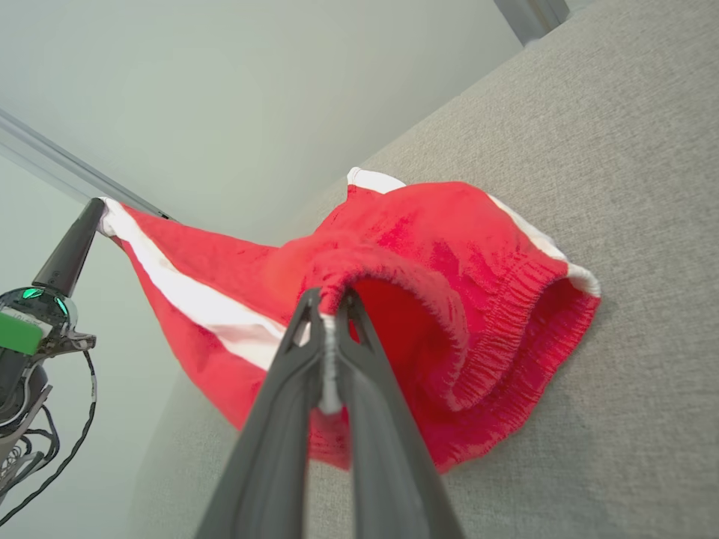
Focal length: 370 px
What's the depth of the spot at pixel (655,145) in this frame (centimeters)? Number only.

19.4

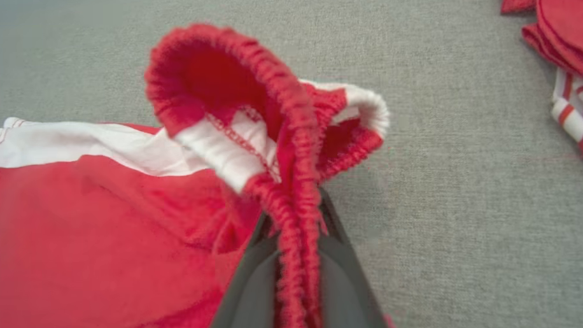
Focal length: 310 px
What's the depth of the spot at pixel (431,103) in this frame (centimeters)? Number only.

17.9

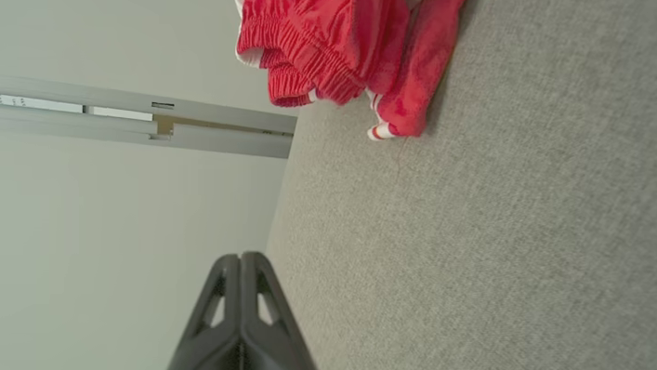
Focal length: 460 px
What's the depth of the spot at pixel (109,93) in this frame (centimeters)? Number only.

66.1

